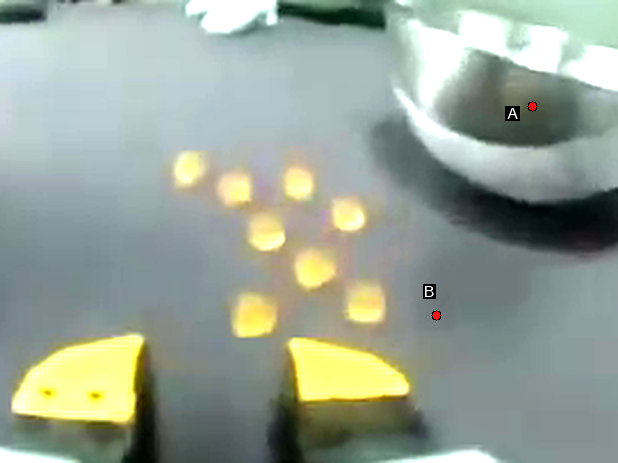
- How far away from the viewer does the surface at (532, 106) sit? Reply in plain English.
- The surface at (532, 106) lies at roughly 19.0 centimetres from the camera.
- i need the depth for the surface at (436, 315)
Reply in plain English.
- From the lens, the surface at (436, 315) is about 18.6 centimetres away.
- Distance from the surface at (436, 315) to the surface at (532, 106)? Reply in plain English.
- The surface at (436, 315) lies at a distance from the surface at (532, 106) of about 9.7 centimetres.
